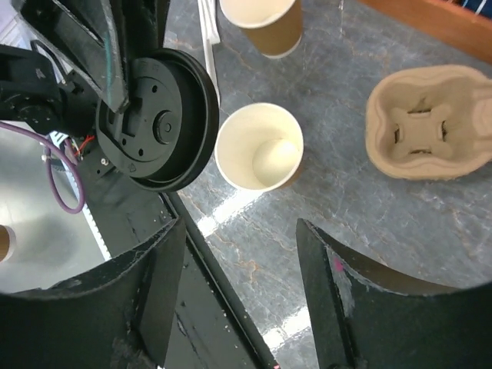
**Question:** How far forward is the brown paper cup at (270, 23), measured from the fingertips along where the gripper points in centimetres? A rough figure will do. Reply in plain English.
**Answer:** Ignoring sideways offset, the brown paper cup at (270, 23) is ahead of the fingertips along the gripper's axis by 24 cm.

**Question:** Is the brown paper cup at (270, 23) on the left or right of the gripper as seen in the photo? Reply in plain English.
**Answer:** The brown paper cup at (270, 23) is positioned to the gripper's right.

